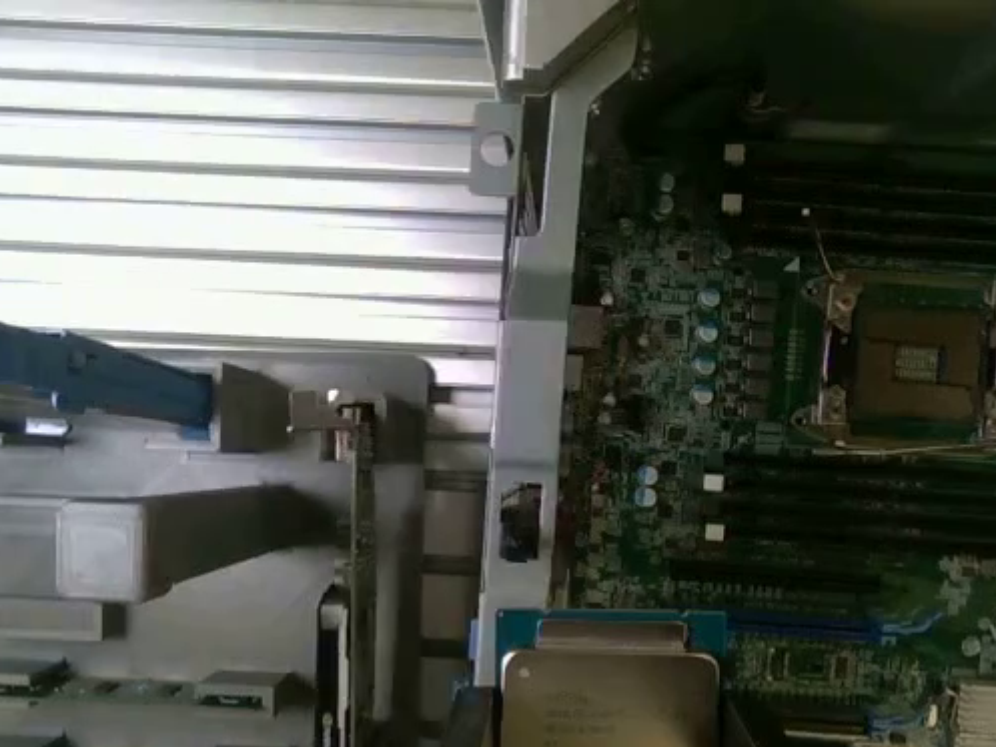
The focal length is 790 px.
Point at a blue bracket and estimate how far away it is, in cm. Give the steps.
Location: (77, 371)
Edges: (85, 409), (95, 341)
Size in the image = √((95 - 85)² + (409 - 341)²) = 69 px
Real size ≈ 2.1 cm
Distance = focal length · real size / size in the image = 790 · 2.1 / 69 = 24.0 cm
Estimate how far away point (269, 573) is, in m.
0.36
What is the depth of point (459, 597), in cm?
36.5
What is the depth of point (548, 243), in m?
0.21
